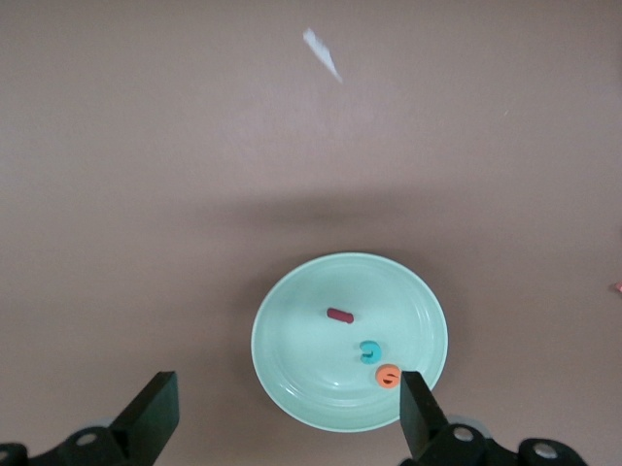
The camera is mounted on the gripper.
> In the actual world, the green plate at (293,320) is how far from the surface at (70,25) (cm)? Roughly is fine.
About 35 cm, straight-line.
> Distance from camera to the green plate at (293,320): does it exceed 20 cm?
yep
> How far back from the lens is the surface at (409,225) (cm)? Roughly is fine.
I'd estimate 38 cm.
